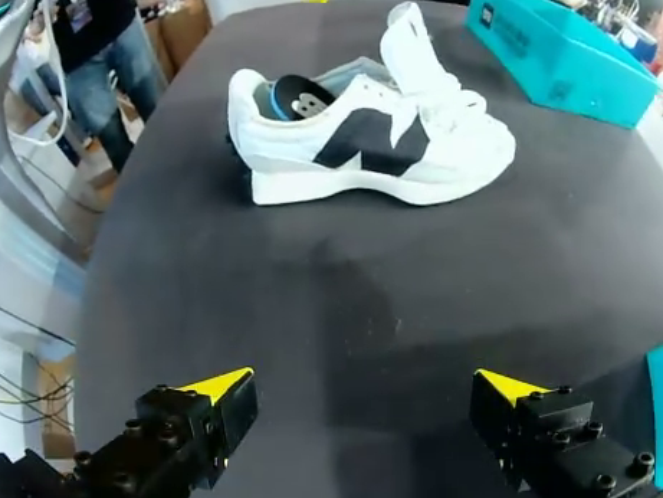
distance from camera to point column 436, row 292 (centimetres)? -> 24.5 centimetres, roughly.
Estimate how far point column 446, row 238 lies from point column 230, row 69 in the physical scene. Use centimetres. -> My estimate is 47.8 centimetres.
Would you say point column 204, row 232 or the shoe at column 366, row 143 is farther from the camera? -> Point column 204, row 232 is further away.
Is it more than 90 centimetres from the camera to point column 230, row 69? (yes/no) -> no
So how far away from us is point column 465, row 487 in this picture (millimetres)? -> About 165 millimetres.
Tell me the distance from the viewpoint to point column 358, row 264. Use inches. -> Around 10.4 inches.
